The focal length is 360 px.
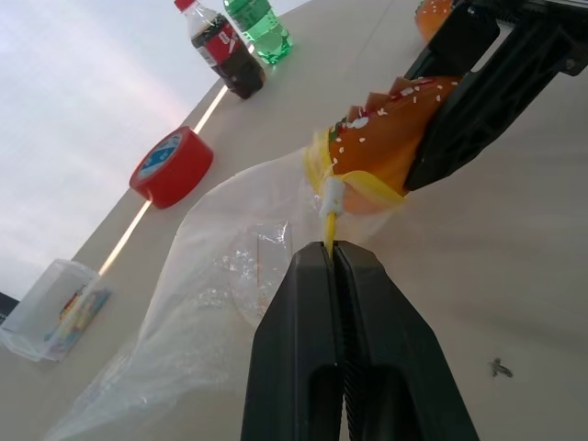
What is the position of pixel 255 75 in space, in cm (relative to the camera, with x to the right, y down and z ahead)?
(-6.1, -23.7, 57.6)

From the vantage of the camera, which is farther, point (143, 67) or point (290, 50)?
point (143, 67)

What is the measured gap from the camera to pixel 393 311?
0.221 feet

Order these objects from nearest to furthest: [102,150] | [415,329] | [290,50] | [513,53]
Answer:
[415,329] → [513,53] → [290,50] → [102,150]

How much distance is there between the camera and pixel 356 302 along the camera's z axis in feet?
0.225

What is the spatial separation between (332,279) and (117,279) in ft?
1.453

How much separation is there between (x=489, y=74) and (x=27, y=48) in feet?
2.738

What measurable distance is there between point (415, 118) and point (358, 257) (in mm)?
82

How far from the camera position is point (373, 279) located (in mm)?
74

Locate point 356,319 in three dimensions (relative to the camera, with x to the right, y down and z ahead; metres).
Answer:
(0.011, 0.017, 0.066)

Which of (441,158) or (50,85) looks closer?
(441,158)

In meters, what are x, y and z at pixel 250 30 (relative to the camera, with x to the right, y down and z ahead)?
(-0.070, -0.308, 0.571)

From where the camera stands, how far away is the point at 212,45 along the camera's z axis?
1.724 ft

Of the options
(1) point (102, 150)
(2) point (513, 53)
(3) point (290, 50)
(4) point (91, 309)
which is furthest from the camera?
(1) point (102, 150)

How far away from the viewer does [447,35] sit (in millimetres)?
175

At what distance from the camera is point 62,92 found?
2.364ft

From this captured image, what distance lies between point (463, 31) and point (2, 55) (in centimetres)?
80.4

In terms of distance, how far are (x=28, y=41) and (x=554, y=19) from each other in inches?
33.39

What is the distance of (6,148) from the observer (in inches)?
26.75

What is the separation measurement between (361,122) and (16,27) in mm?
806

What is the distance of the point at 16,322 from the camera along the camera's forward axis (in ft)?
1.346

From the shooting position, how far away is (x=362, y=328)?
0.210ft
